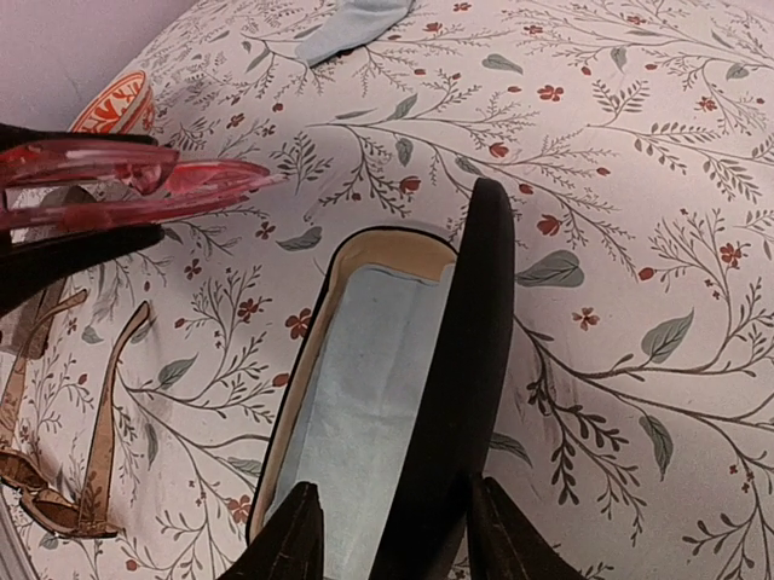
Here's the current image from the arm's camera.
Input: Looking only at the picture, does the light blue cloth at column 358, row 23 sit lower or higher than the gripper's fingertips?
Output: Higher.
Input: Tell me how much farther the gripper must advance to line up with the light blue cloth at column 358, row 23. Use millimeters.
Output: 304 mm.
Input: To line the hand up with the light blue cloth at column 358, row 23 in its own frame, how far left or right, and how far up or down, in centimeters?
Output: Left 2.6 cm, then up 16.2 cm.
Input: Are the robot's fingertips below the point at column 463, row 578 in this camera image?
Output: No.
